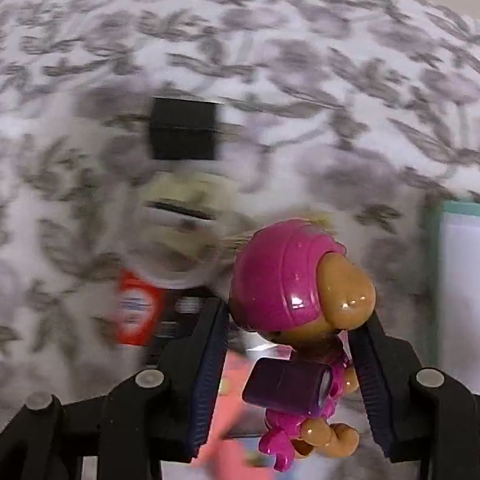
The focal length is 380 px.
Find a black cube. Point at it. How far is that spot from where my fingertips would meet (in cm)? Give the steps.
Where the fingertips would meet: pixel (284, 311), depth: about 13.1 cm
Black cube: pixel (186, 135), depth: about 24.3 cm
Ahead = object depth - fingertip depth = 24.3 - 13.1 = 11.2 cm
Right of the fingertips: about -6.6 cm
Down from the fingertips: about -8.7 cm
Distance = sqrt(ahead^2 + right^2 + down^2) = sqrt(11.2^2 + (-6.6)^2 + (-8.7)^2) = 15.6 cm
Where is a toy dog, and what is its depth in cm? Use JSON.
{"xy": [302, 281], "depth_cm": 9.5}
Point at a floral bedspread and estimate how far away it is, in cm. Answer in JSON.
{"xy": [43, 68], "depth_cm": 30.6}
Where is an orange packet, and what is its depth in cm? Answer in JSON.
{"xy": [137, 306], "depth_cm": 20.2}
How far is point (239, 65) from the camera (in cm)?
31.3
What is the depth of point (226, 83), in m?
0.30
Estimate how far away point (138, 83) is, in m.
0.30
